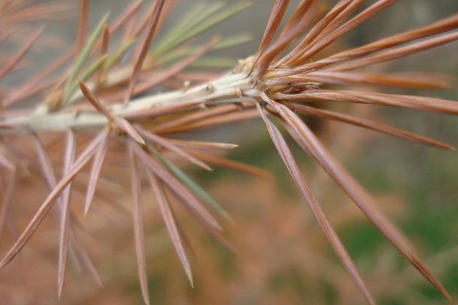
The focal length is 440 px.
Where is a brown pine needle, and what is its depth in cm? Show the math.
Position in the image: (349, 186)
Edge pixels: (266, 97), (449, 296)
Size in the image = √((449 − 266)² + (296 − 97)²) = 270 px
Physical size ≈ 2.9 cm
Depth = focal length × physical size / size in the image = 440 × 2.9 / 270 = 4.7 cm
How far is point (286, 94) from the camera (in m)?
0.057
